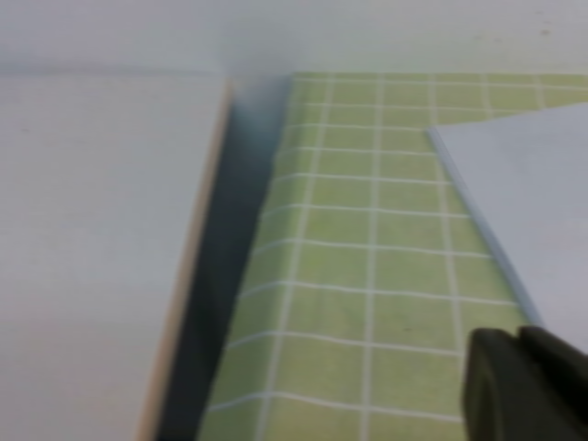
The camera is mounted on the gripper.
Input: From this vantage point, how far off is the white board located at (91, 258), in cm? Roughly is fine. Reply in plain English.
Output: That's 42cm.
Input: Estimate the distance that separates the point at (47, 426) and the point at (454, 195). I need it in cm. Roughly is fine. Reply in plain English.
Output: It comes to 34cm.
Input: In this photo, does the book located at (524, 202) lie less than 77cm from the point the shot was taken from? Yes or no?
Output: yes
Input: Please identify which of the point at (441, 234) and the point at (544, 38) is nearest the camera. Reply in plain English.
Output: The point at (441, 234), it seems.
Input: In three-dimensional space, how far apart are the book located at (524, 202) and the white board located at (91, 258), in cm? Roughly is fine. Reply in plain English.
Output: Estimated: 34cm.
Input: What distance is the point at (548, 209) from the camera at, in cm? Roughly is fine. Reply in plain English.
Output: Maybe 44cm.
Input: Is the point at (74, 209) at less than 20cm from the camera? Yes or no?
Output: no
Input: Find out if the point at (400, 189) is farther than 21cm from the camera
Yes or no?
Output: yes
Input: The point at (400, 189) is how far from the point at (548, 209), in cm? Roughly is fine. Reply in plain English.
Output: Just about 12cm.
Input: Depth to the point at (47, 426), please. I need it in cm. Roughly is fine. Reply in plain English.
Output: Depth: 32cm.
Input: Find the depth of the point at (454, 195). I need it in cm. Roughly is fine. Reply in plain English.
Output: Somewhere near 46cm.
